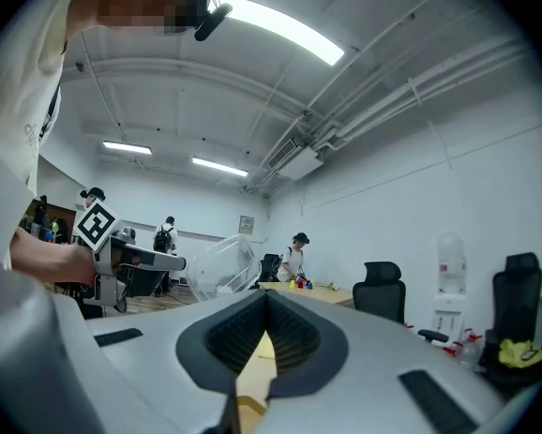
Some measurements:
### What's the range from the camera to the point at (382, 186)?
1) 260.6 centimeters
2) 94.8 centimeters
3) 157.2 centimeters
3) 157.2 centimeters

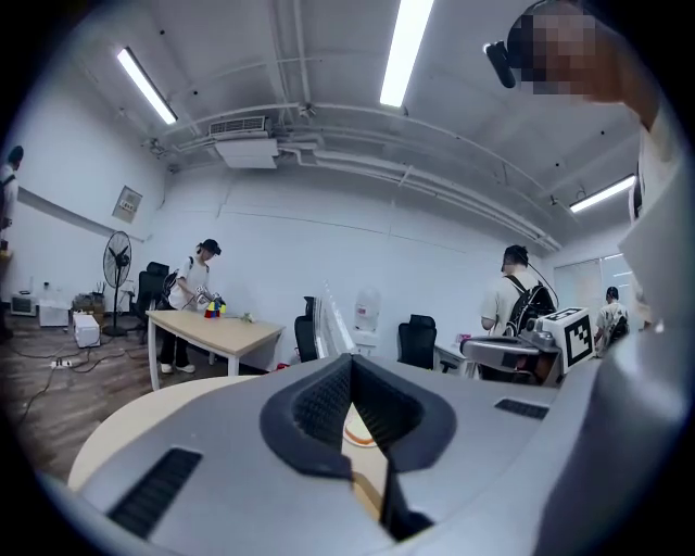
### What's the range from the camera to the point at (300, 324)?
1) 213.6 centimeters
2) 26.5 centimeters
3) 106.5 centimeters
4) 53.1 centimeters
3) 106.5 centimeters

